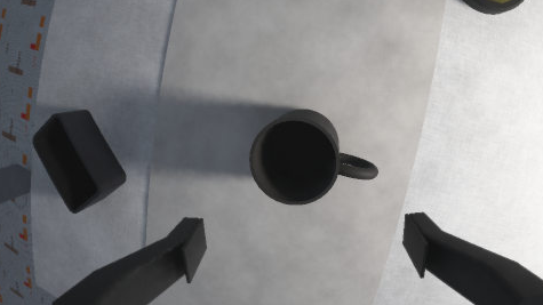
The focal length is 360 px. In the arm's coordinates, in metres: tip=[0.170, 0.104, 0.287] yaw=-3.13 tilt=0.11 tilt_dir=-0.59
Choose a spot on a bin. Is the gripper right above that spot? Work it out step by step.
Bin: at (70, 163)
Where the gripper would land: (321, 148)
Offset right in the image ≈ -0.308 m
Offset up in the image ≈ -0.023 m
Image right, in the arm's axes = (cos(yaw), sin(yaw)) = (cos(-3.13), sin(-3.13)) = (-1.000, -0.012)
Image up, in the arm's axes = (-sin(yaw), cos(yaw)) = (0.012, -1.000)
Move = offset right * image right + offset up * image up = -0.308 * (-1.000, -0.012) + (-0.023) * (0.012, -1.000) = (0.308, 0.027) m
New position = tip + move = (0.170, 0.104) + (0.308, 0.027) = (0.478, 0.131) m
Distance to move = sqrt(0.308^2 + 0.027^2) = 0.309 m
Lined up (within 0.02 m)? 0.309 >= 0.02, so no
